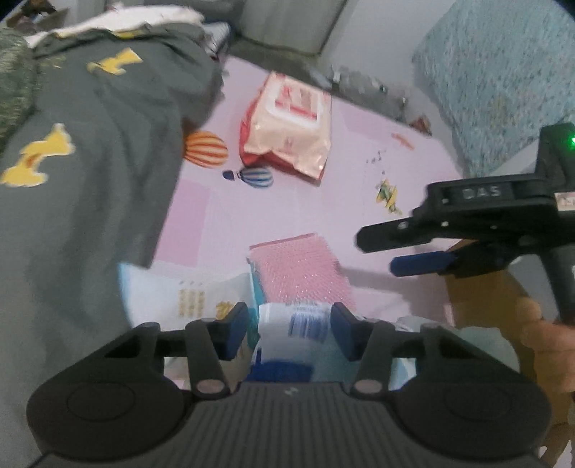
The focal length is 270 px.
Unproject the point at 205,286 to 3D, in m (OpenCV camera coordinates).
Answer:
(-0.062, 0.030, 0.182)

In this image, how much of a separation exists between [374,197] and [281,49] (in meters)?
2.01

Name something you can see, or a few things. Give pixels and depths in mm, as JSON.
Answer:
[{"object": "white-and-blue packet", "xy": [299, 324], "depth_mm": 149}]

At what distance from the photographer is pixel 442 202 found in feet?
0.36

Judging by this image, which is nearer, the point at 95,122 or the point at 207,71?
the point at 95,122

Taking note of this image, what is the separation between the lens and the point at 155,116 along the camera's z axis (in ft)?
0.75

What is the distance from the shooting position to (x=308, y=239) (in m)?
0.27

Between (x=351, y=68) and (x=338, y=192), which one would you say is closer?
(x=338, y=192)

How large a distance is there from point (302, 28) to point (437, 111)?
1212 millimetres

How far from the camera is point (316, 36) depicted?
5.429 feet

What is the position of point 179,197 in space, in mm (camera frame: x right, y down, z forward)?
(-114, -47, 251)

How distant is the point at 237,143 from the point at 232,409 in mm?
326

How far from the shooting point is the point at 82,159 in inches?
6.21

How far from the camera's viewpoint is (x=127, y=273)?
160 millimetres

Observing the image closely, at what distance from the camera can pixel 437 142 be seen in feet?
1.92

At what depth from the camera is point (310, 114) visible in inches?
12.81

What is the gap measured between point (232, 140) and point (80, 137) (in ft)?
0.65

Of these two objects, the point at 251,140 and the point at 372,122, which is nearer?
the point at 251,140
